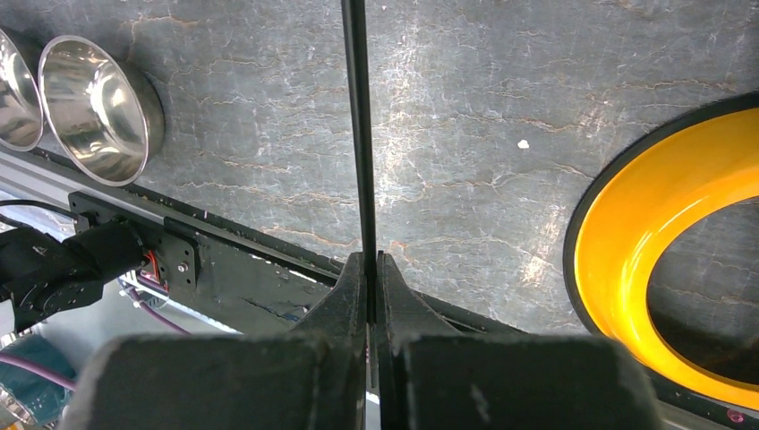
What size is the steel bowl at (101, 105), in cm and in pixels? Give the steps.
Real size ≈ 13.6 cm
Edges: (39, 67), (154, 153)
Size in pixels = √((154 − 39)² + (153 − 67)²) = 144 px
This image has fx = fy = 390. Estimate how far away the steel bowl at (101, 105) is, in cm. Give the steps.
Distance = focal length × real size ÷ size in pixels = 390 × 13.6 ÷ 144 = 36.8 cm
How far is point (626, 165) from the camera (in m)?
0.25
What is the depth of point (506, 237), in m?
0.30
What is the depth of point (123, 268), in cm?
42.7
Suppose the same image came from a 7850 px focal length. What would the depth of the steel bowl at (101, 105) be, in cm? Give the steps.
Distance = focal length × real size ÷ size in pixels = 7850 × 13.6 ÷ 144 = 741.4 cm
